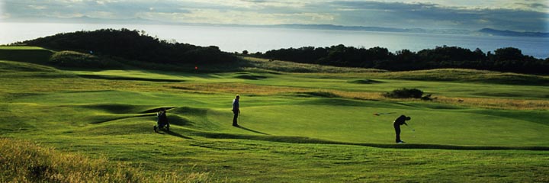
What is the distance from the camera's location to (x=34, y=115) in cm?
2516

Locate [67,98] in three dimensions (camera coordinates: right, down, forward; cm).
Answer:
(-1259, 44, 3462)

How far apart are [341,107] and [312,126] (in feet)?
25.9

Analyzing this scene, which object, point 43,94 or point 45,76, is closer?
point 43,94

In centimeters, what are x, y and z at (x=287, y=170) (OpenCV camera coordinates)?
(35, 205, 1482)

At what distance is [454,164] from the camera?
16172 millimetres

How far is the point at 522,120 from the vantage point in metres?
27.8

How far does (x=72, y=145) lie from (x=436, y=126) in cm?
1587

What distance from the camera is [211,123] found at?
24562 millimetres

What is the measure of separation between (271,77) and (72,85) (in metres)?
35.3

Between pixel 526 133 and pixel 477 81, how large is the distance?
5270 centimetres

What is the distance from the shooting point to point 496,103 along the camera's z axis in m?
42.6

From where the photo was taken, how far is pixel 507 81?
72.8 metres

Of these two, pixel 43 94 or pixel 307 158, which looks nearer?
pixel 307 158

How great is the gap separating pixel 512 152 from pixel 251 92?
106 ft

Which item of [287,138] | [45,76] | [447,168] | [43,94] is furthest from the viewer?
[45,76]

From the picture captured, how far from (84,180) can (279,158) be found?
716cm

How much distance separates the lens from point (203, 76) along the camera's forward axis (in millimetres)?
77750

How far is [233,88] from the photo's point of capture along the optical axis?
181 feet

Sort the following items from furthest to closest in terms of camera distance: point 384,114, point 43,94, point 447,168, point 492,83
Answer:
point 492,83 → point 43,94 → point 384,114 → point 447,168

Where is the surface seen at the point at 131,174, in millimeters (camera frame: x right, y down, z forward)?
(-2991, 1747, 11906)

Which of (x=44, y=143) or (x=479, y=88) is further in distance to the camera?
(x=479, y=88)

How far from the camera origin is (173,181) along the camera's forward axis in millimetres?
11266
